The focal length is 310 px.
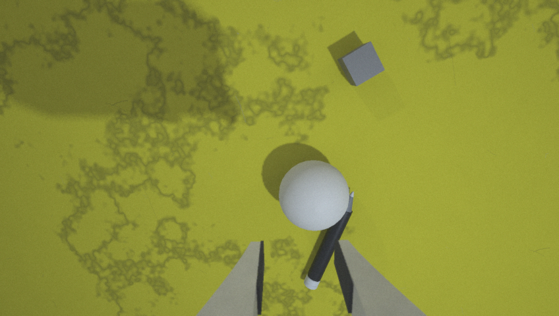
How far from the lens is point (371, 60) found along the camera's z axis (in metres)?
0.27

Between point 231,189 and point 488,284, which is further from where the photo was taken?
point 488,284

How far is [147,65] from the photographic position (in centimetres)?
30.3

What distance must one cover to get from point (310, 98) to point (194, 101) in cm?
11.5

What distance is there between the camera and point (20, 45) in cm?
30.0

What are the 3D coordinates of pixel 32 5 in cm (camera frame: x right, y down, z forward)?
(-22.9, -14.2, 29.1)

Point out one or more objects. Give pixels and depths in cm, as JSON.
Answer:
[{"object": "block", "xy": [361, 64], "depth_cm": 27.2}, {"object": "ball", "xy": [314, 195], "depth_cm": 26.7}, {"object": "marker", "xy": [327, 249], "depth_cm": 33.5}]

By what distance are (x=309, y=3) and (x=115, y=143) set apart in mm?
237

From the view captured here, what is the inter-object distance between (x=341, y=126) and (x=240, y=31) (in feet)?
0.43

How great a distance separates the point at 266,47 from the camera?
296mm

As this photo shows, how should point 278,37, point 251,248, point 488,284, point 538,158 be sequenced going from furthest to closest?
point 488,284, point 538,158, point 278,37, point 251,248

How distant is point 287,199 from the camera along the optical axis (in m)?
0.28

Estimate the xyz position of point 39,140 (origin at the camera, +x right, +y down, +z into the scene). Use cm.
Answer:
(-25.0, -1.8, 32.6)

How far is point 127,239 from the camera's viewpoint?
0.35 meters

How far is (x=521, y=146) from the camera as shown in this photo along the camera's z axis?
1.037ft

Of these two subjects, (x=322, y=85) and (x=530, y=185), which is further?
(x=530, y=185)

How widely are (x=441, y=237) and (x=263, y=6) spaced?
0.30 m

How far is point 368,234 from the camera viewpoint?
1.137ft
